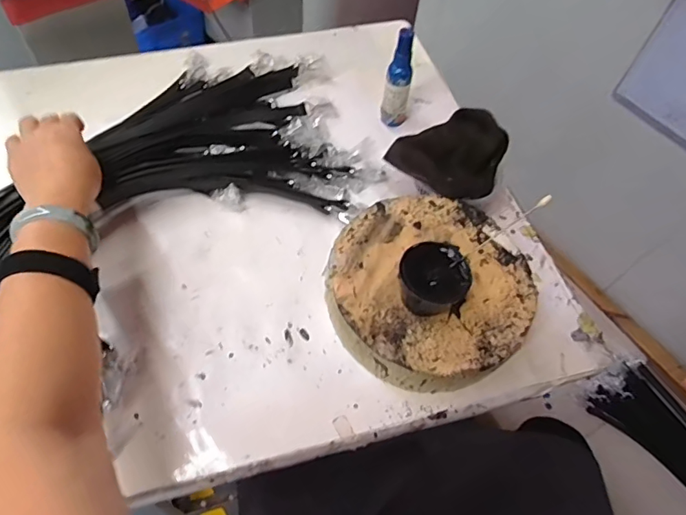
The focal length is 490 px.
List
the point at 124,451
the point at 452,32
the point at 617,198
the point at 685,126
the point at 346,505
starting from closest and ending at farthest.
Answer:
the point at 124,451 < the point at 346,505 < the point at 685,126 < the point at 617,198 < the point at 452,32

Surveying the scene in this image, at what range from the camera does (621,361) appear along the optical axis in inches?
38.19

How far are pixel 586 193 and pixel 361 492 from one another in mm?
755

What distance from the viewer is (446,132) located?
55.8 centimetres

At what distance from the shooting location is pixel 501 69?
1021 millimetres

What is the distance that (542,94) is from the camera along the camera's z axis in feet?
3.18

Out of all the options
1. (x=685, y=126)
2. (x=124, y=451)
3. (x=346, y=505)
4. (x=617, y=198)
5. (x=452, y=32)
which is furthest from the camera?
(x=452, y=32)

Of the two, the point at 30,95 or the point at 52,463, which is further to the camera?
the point at 30,95

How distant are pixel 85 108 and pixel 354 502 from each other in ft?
2.02

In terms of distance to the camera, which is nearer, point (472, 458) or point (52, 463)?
point (52, 463)

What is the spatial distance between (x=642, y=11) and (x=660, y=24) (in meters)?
0.03

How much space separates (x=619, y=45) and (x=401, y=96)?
41.8 cm

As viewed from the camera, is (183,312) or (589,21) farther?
(589,21)

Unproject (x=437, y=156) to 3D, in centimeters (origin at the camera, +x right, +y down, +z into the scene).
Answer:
(10.5, -11.2, 55.2)

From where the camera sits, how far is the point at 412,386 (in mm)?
466

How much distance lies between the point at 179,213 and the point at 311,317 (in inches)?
8.05

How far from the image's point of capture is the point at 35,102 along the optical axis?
631 mm

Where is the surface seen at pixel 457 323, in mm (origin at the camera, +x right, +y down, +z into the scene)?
(106, 61, 462)

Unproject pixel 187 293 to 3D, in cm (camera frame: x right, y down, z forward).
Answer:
(-16.6, 3.8, 50.8)

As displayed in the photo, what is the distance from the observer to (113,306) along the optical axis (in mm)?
488

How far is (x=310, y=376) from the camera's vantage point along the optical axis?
0.48 m

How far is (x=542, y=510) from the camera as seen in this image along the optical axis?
610mm

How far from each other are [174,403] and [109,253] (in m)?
0.19
